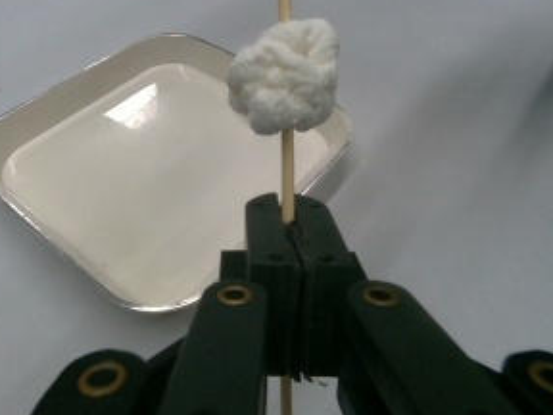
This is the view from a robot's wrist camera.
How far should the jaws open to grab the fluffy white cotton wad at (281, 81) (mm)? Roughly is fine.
23 mm
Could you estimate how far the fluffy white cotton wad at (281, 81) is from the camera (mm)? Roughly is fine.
90 mm
